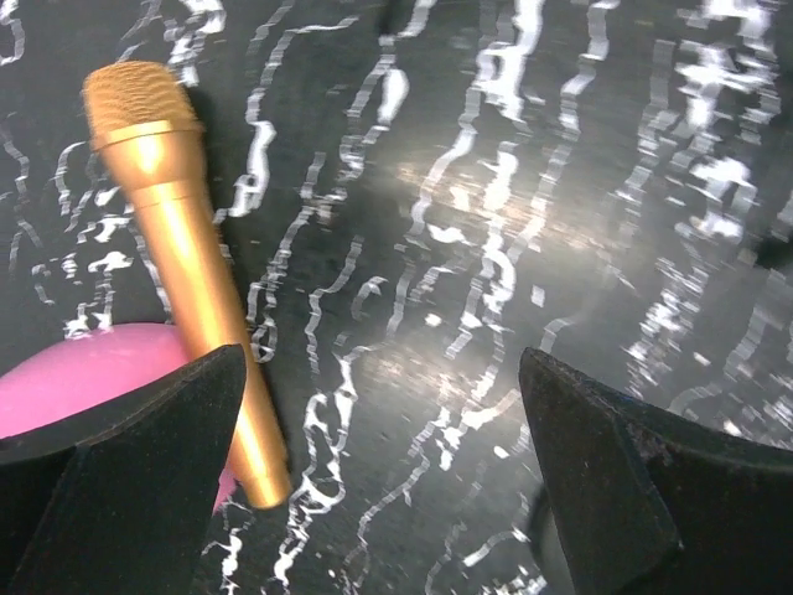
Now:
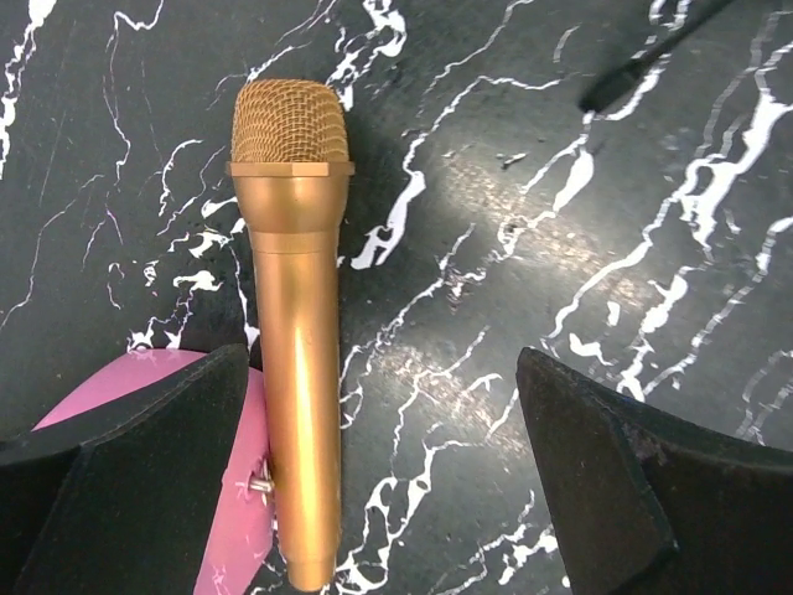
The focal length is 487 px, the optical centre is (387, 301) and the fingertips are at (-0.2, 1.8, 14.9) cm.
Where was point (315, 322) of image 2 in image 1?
[202, 259]
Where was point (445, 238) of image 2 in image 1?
[301, 171]
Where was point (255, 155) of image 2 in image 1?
[109, 126]
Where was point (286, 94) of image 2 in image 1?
[120, 74]
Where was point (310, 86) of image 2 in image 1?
[138, 64]
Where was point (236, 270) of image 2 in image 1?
[137, 245]
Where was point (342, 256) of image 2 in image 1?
[220, 209]
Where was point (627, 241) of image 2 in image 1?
[449, 132]
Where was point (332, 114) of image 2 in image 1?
[164, 83]
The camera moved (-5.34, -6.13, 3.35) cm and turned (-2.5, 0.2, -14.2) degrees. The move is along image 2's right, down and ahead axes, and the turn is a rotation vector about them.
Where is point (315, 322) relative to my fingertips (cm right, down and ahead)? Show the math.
Match in image 1: (202, 259)
Lens distortion: small
With the camera's turn undone = (202, 259) rotated by (2.5, -0.2, 14.2) degrees = (218, 193)
Parallax in y = 193 - 322 = -129 px
Pixels from centre = 193 - 301 = -108 px
Depth = (focal length * move down - pixels from centre * move ahead) / parallax = (487 * (-6.13) - (-108) * 3.35) / (-129) = (-2985.31 - (-361.8)) / (-129) = -2623.51 / (-129) = 20.3 cm
Right of the camera = (x - centre x) * depth / focal length = (315 - 387) * 20.3 / 487 = -3.0 cm
Down from the camera = (y - centre y) * depth / focal length = (322 - 301) * 20.3 / 487 = 0.9 cm
Offset = (right, down, depth) - fingertips = (-3.0, 0.9, 20.3) - (-0.2, 1.8, 14.9) = (-2.8, -0.9, 5.4) cm
Would the fingertips close on that exact spot? no
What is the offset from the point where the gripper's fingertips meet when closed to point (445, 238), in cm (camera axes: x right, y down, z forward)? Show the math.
Match in image 1: (301, 171)
Lens distortion: small
With the camera's turn undone = (301, 171) rotated by (2.5, -0.2, 14.2) degrees = (336, 130)
Parallax in x = 336 - 445 = -109 px
Pixels from centre = 336 - 387 = -51 px
Depth = (focal length * move right - pixels from centre * move ahead) / parallax = (487 * (-5.34) - (-51) * 3.35) / (-109) = (-2600.58 - (-170.85)) / (-109) = -2429.73 / (-109) = 22.3 cm
Right of the camera = (x - centre x) * depth / focal length = (445 - 387) * 22.3 / 487 = 2.7 cm
Down from the camera = (y - centre y) * depth / focal length = (238 - 301) * 22.3 / 487 = -2.9 cm
Offset = (right, down, depth) - fingertips = (2.7, -2.9, 22.3) - (-0.2, 1.8, 14.9) = (2.9, -4.7, 7.4) cm
Would the fingertips close on that exact spot? no
